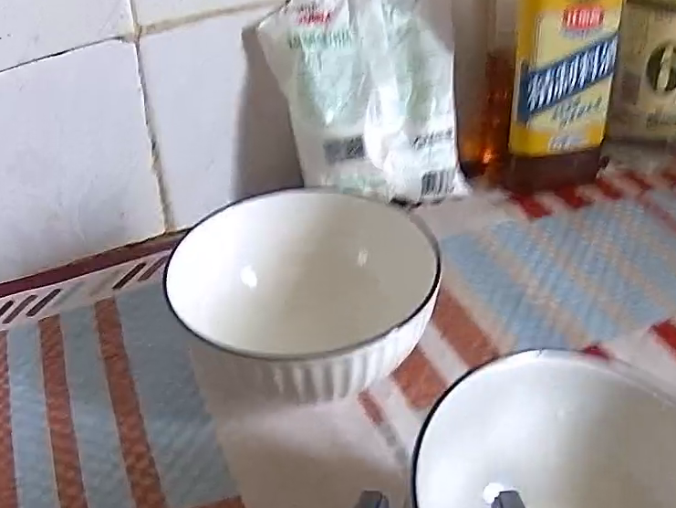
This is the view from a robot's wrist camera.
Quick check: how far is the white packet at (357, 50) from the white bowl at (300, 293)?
6.0 inches

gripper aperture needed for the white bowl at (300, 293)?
4.5 inches

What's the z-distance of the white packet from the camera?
14.6 inches

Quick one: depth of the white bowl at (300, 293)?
13.2 inches

